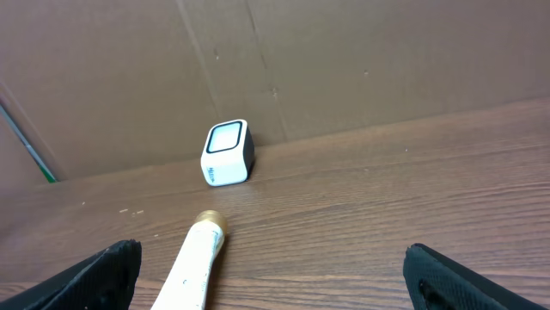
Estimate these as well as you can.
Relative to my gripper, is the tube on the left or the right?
left
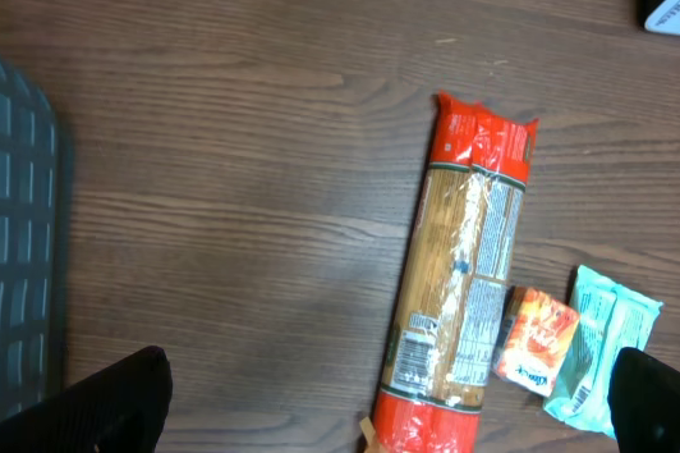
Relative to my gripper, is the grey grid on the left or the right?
left
